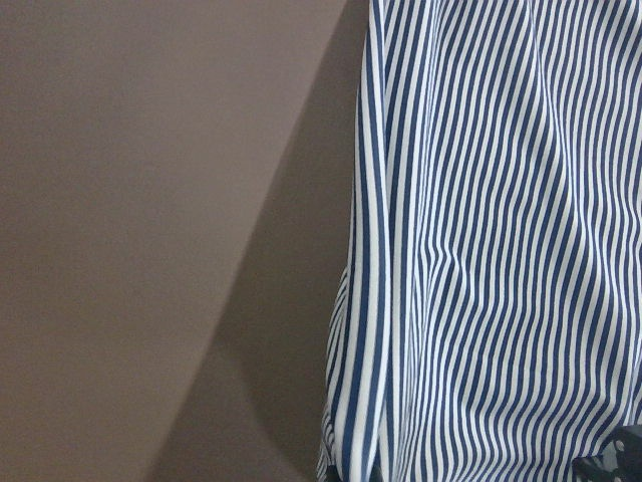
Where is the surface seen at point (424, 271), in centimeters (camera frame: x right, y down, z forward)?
(5.5, 1.5, 25.0)

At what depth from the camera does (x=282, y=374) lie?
0.240 meters

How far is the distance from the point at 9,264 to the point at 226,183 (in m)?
0.110

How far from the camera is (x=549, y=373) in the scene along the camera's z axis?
26.2 cm

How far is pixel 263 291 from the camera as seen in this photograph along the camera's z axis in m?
0.244

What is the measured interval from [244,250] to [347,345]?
10.7 cm

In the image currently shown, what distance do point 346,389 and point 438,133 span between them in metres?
0.171

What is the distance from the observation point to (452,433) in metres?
0.242

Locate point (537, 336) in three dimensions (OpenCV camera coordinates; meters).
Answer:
(0.122, 0.053, 0.265)

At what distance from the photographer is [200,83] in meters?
0.253

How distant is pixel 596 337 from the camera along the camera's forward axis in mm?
269

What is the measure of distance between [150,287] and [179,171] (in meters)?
0.062

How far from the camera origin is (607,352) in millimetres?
268

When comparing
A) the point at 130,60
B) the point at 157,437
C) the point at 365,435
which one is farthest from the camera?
the point at 130,60

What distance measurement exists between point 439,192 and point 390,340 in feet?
0.414

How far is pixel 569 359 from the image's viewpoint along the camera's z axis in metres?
0.265

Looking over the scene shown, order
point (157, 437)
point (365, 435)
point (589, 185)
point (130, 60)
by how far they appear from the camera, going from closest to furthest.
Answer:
point (365, 435)
point (157, 437)
point (130, 60)
point (589, 185)

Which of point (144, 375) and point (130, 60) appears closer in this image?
point (144, 375)

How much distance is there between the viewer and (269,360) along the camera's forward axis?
0.786 ft

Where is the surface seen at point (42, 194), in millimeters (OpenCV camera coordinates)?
(-138, -24, 230)

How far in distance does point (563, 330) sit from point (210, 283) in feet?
0.660

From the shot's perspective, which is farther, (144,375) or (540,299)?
(540,299)

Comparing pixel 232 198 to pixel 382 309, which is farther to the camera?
pixel 232 198
